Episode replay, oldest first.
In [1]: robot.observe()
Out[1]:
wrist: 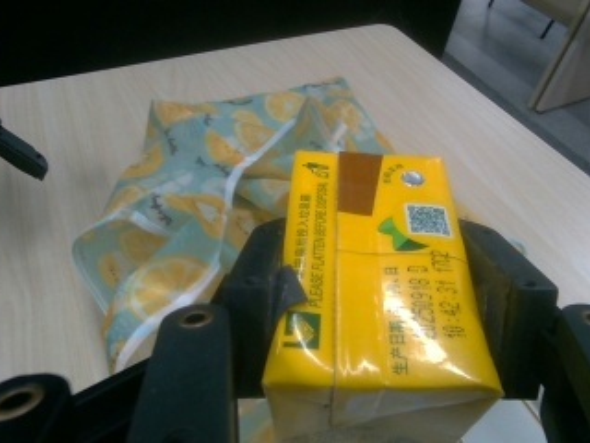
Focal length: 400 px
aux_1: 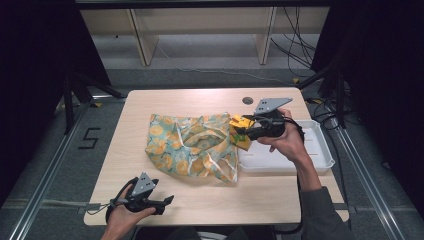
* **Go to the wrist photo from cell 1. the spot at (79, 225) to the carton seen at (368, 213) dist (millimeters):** 322
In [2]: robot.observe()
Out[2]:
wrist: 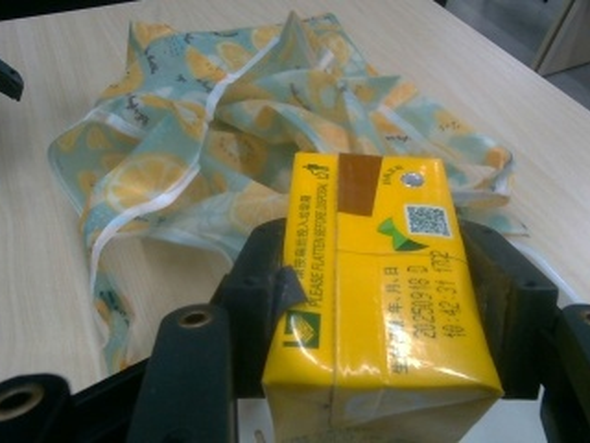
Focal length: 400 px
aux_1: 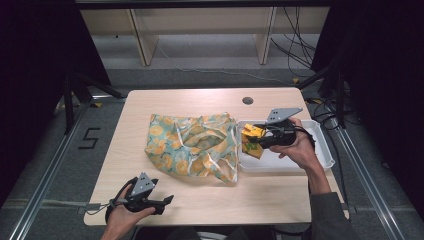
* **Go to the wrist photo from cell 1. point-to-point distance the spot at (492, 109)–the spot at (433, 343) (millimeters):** 490
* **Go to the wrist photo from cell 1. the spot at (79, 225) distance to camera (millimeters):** 349
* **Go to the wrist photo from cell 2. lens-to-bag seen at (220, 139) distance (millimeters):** 311
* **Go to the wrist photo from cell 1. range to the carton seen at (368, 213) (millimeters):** 92
